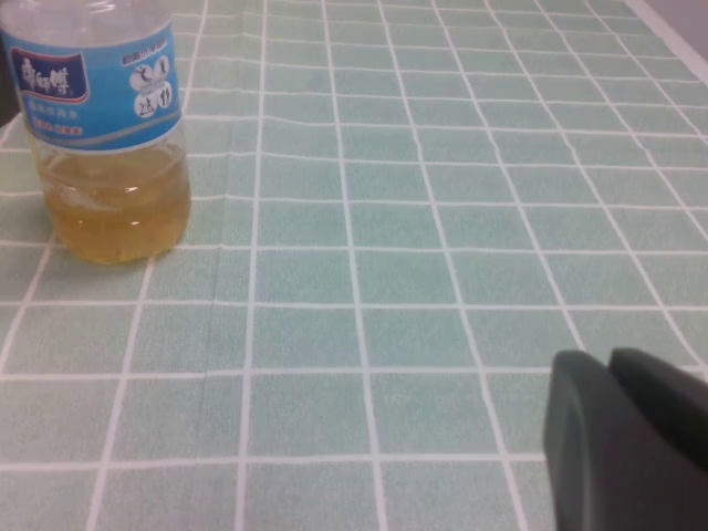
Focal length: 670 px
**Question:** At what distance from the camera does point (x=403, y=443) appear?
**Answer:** 0.209 metres or so.

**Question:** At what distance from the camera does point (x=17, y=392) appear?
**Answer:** 0.214 metres or so.

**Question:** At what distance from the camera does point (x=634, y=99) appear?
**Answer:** 0.404 metres or so.

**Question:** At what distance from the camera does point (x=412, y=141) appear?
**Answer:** 0.350 metres or so.

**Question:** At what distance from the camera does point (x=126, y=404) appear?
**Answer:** 0.213 metres or so.

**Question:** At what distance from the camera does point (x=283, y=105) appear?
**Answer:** 0.370 metres or so.

